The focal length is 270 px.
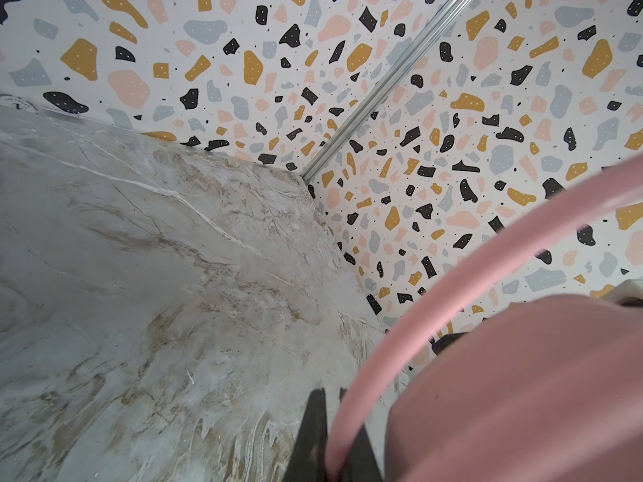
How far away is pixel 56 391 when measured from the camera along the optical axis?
265mm

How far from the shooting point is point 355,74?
674mm

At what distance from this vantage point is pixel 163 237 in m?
0.43

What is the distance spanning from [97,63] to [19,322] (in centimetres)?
35.3

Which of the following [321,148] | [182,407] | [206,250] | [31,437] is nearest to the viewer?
[31,437]

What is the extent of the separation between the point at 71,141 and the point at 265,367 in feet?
1.37

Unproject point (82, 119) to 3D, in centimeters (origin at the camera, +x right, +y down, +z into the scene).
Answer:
(-38.1, -18.0, 46.4)

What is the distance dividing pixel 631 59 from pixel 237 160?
32.43 inches

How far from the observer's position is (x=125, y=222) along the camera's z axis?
1.318ft

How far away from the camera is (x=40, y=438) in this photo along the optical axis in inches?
9.54

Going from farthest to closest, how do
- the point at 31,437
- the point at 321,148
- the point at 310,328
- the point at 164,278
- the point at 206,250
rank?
the point at 321,148 → the point at 310,328 → the point at 206,250 → the point at 164,278 → the point at 31,437

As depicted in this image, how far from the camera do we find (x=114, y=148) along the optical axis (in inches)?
18.08

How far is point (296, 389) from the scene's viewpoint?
0.43 meters

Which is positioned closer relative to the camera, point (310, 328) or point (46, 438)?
point (46, 438)

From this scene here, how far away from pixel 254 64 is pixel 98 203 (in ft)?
1.16

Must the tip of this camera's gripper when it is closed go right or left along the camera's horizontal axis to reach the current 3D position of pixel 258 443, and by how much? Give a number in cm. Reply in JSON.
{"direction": "left", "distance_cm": 8.8}

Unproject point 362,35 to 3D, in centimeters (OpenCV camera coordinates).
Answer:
(9.1, -41.0, 59.6)

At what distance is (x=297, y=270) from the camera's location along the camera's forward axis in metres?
0.60

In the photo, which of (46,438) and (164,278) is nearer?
(46,438)

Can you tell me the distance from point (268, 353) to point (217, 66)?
48.0cm

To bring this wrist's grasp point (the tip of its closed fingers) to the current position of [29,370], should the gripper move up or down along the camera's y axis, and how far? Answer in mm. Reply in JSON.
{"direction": "down", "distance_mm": 58}

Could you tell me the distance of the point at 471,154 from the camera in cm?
64.6

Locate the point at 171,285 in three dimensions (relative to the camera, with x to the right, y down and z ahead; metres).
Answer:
(-0.211, 0.061, 0.394)

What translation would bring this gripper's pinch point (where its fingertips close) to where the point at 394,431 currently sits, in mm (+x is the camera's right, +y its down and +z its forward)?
(14, -11, -27)

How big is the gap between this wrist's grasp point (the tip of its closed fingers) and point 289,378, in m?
0.38

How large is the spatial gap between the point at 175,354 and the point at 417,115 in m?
0.72
